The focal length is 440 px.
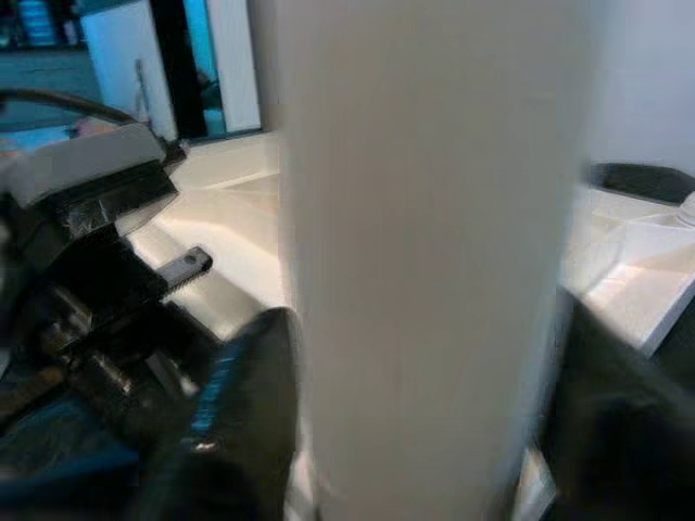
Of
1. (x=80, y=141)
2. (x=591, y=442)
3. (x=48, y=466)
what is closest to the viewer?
(x=591, y=442)

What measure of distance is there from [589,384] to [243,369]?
0.051m

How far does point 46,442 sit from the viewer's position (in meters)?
0.189

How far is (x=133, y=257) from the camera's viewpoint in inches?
6.55

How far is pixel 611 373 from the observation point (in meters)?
0.061

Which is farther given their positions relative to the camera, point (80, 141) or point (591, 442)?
point (80, 141)

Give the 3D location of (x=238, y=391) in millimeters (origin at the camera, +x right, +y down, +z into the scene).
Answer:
(-16, 20, 66)

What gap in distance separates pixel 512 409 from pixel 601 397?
12 millimetres

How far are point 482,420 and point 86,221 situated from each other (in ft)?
0.373

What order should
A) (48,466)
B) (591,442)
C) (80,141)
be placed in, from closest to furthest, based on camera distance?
(591,442) → (80,141) → (48,466)

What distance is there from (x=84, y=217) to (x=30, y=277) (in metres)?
0.043

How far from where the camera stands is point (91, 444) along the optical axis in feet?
0.629

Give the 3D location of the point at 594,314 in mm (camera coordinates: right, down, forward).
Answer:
(39, 9, 69)

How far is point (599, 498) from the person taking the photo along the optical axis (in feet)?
0.198

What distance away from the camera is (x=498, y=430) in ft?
0.218

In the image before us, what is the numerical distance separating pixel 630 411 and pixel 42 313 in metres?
0.169

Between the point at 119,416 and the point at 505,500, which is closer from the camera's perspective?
the point at 505,500

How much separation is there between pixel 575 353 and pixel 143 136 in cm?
13.2

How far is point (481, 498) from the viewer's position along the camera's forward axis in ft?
0.232

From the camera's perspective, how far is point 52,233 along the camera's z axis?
0.122m

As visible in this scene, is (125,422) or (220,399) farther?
(125,422)

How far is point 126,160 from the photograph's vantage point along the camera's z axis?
0.432 feet

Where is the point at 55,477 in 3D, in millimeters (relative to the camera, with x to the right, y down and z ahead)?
(-116, 87, 173)
